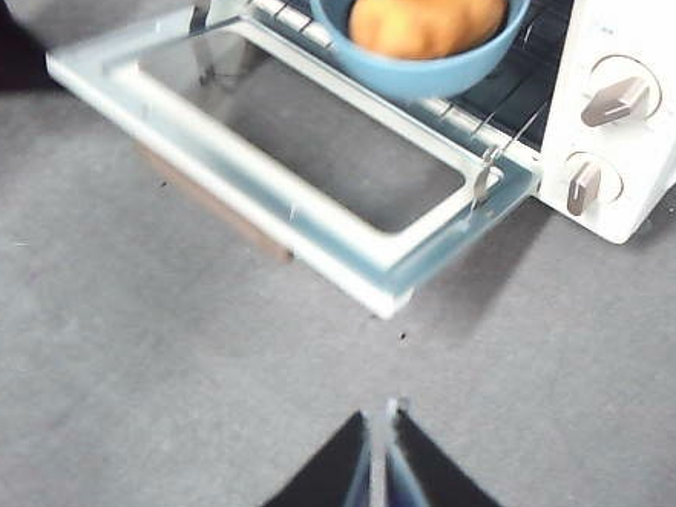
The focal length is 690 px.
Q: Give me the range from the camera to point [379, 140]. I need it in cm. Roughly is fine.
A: About 53cm.
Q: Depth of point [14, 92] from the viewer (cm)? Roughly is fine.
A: About 55cm.
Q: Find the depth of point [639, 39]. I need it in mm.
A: About 309mm.
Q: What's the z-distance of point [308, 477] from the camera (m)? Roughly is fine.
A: About 0.10m.
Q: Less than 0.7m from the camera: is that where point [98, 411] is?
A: Yes.
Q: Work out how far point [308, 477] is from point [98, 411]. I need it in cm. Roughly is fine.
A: About 39cm.
